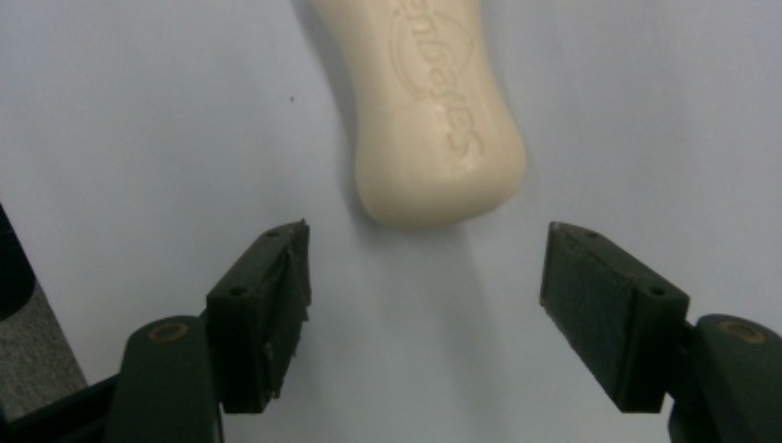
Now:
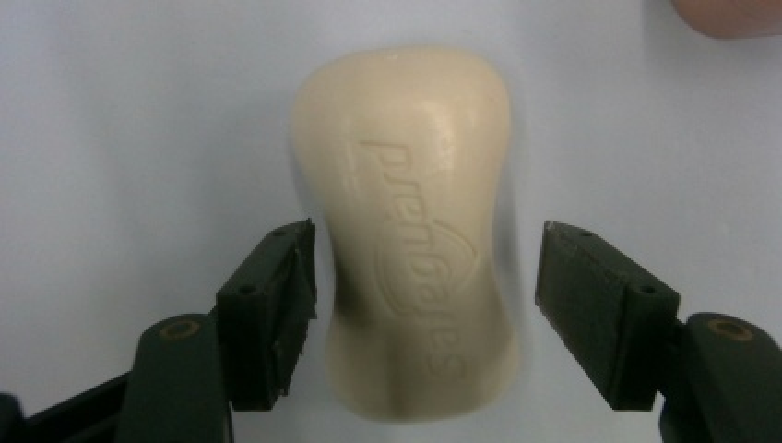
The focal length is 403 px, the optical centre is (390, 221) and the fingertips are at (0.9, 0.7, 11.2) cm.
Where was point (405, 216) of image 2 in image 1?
[410, 10]
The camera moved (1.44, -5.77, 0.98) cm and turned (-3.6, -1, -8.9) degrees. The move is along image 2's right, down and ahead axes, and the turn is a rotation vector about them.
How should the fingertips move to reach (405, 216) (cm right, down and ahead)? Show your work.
In image 1: (410, 10)
Lens distortion: small
Without the rotation = (410, 10) rotated by (3.6, 1, 8.9) degrees = (454, -17)
Shift in y = -17 - 216 = -233 px
Pixels from centre = -17 - 221 = -238 px
Depth = (focal length × move down - pixels from centre × move ahead) / shift = (403 × (-5.77) - (-238) × 0.98) / (-233) = (-2325.31 - (-233.24)) / (-233) = -2092.07 / (-233) = 9.0 cm
Right of the camera = (x - centre x) × depth / focal length = (405 - 390) × 9.0 / 403 = 0.3 cm
Down from the camera = (y - centre y) × depth / focal length = (216 - 221) × 9.0 / 403 = -0.1 cm
From the fingertips = (right, down, depth) - fingertips = (0.3, -0.1, 9.0) - (0.9, 0.7, 11.2) = (-0.6, -0.8, -2.2) cm
Between the fingers? maybe
